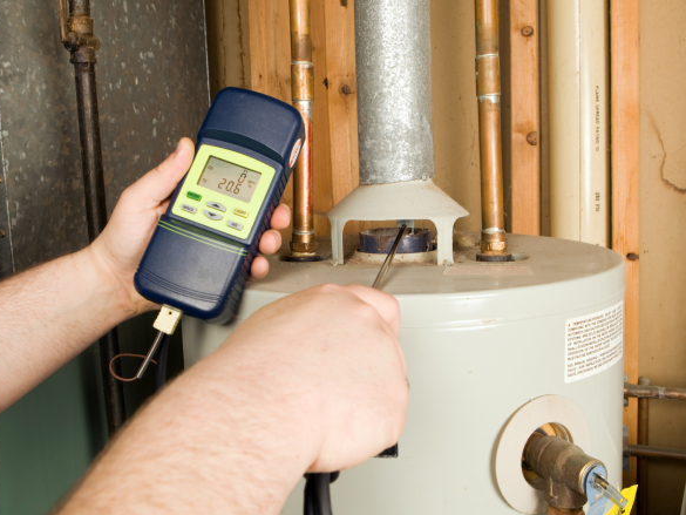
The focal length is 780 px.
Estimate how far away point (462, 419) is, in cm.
61.1
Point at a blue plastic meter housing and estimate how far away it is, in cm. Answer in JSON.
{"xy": [202, 248], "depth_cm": 62.2}
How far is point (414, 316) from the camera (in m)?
0.603
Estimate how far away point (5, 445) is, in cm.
84.6
